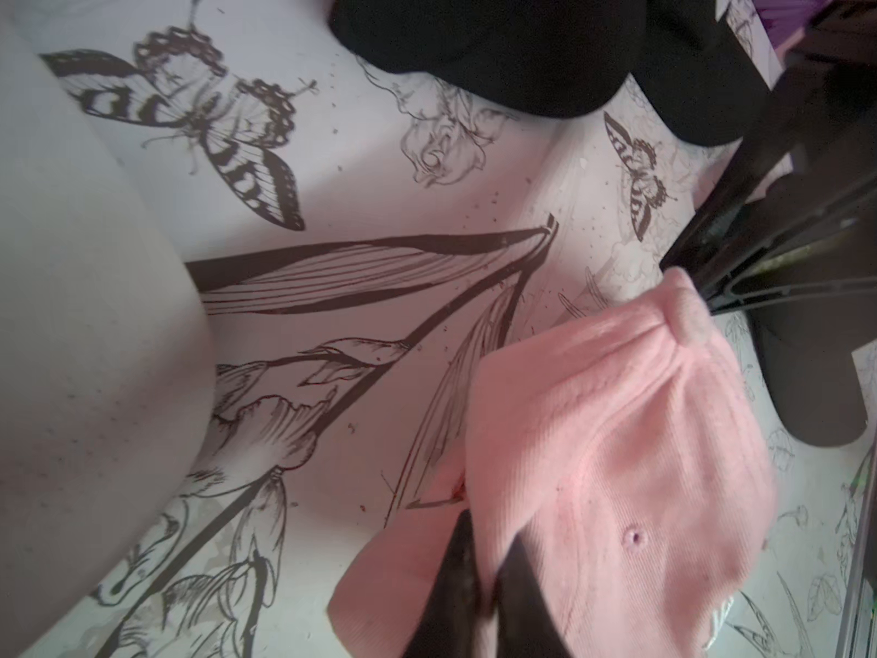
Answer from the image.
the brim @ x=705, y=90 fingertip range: 36.5 centimetres
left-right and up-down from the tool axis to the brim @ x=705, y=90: 18.3 centimetres to the right; 11.1 centimetres up
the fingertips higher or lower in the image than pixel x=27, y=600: higher
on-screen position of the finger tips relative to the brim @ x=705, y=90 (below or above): below
